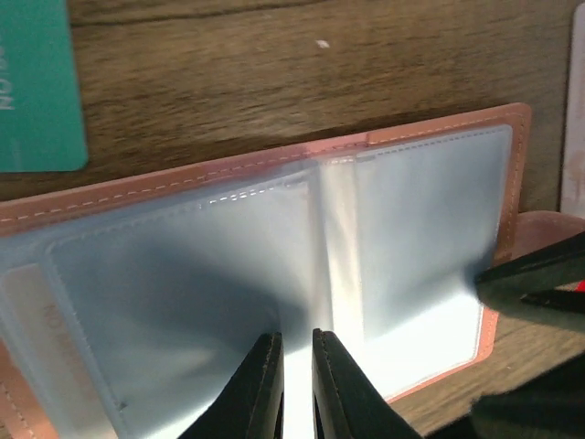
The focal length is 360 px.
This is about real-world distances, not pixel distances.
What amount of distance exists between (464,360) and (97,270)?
5.62 inches

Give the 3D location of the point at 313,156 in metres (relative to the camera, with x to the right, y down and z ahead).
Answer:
(0.005, -0.017, 0.092)

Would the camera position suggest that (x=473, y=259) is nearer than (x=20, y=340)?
No

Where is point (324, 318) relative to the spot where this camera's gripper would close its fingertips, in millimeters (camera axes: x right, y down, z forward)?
(8, -6, 12)

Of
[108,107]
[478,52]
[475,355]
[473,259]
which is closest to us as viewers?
[108,107]

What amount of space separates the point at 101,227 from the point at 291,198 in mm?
43

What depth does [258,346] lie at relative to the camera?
0.081 meters

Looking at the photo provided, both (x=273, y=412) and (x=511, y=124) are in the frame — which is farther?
(x=511, y=124)

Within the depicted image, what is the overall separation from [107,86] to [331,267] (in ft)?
0.229

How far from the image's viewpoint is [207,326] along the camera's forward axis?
0.092 metres

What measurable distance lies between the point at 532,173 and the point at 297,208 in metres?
0.091

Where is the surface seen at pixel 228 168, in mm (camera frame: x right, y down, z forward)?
(-16, -13, 85)

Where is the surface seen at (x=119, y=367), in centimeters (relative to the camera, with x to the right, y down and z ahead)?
(-4.4, 3.6, 8.8)

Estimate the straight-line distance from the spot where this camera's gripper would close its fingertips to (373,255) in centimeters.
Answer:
3.6

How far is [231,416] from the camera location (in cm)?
5.5

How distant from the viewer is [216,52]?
0.077 metres

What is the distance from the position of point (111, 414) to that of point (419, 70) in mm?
122

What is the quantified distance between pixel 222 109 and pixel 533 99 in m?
0.099

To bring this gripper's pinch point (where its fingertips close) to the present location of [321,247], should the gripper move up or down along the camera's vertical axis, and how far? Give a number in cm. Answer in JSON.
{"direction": "up", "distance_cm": 2.8}

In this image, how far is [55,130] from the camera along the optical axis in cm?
7.1

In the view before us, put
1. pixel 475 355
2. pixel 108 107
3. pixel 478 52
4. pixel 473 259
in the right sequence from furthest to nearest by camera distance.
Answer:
pixel 475 355, pixel 473 259, pixel 478 52, pixel 108 107

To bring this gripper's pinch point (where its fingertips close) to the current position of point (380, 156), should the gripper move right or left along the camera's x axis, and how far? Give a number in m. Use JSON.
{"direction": "right", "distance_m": 0.022}

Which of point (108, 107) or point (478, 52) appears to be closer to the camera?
point (108, 107)

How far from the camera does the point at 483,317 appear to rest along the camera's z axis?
141 mm

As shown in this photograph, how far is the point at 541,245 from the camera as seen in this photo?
0.124 meters

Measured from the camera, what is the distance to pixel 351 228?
101 mm

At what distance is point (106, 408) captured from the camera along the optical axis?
9.1cm
